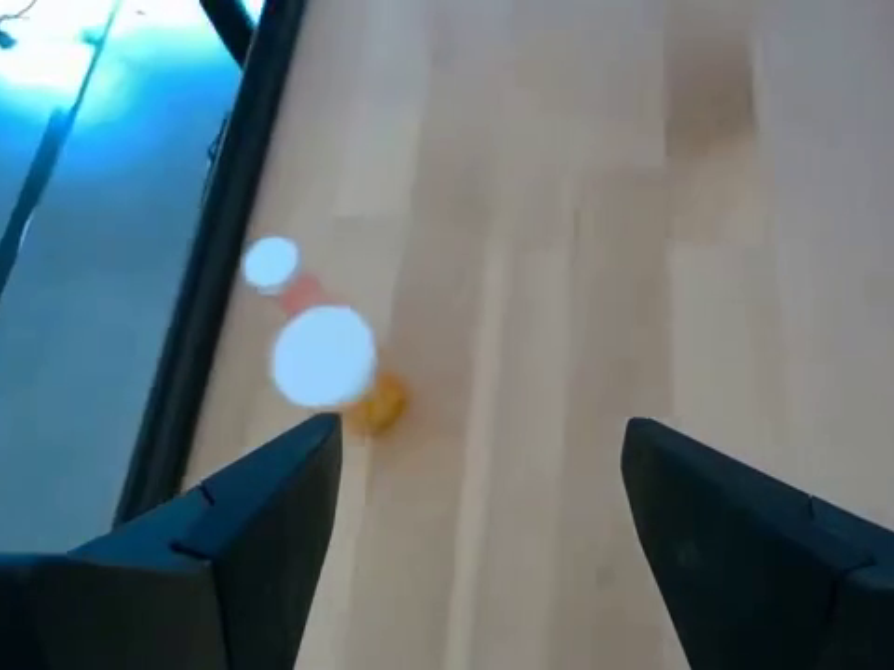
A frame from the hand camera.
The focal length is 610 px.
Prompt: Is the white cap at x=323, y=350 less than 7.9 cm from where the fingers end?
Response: No

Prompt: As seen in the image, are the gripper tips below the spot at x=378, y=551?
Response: No

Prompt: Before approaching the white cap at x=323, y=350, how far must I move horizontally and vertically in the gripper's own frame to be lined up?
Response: 5.5 cm to the left, then 3.4 cm down

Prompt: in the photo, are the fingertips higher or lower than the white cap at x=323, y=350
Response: Lower

